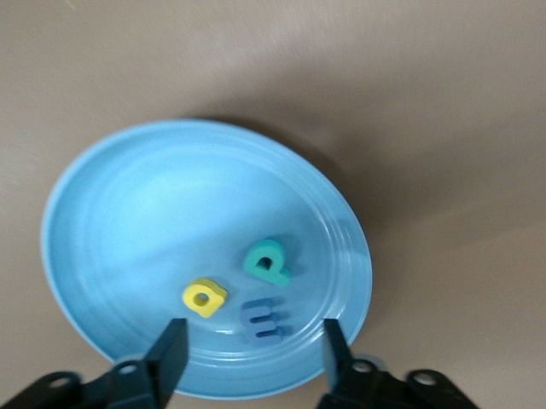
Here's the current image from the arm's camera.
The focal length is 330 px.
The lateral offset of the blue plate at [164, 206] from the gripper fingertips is 5.7 centimeters to the left.
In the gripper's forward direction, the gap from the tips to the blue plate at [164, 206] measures 4.2 centimeters.
